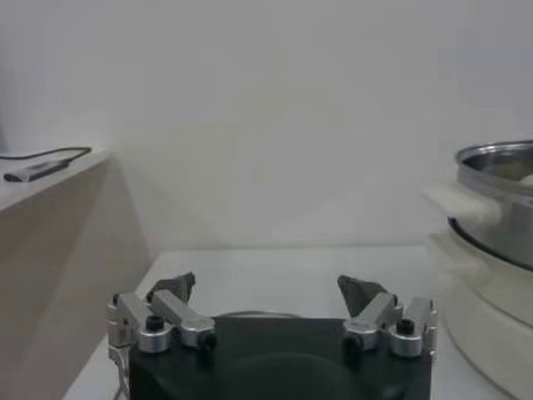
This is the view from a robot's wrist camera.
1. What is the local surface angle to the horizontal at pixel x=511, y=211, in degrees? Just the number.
88
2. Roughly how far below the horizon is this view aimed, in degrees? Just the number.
20
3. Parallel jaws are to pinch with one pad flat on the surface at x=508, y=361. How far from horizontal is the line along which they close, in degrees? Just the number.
1
